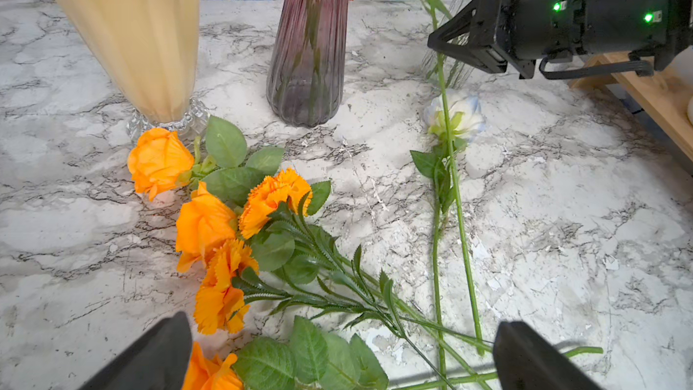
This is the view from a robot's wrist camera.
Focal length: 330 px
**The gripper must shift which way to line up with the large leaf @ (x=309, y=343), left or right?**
From what I can see, left.

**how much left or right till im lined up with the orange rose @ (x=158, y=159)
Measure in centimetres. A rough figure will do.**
From here, 18 cm to the left.

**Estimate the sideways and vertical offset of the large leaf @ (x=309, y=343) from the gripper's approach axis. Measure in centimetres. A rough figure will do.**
It's 3 cm to the left and 19 cm down.

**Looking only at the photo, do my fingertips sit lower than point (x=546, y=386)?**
No.

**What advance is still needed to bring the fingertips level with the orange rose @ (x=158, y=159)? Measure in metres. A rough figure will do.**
Roughly 0.22 m ahead of the tips.

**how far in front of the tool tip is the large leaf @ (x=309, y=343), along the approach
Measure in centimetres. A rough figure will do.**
Approximately 12 cm.

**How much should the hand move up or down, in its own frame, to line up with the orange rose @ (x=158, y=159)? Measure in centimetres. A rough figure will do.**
Go 7 cm down.

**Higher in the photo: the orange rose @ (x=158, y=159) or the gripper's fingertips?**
In the photo, the orange rose @ (x=158, y=159) appears higher than the gripper's fingertips.

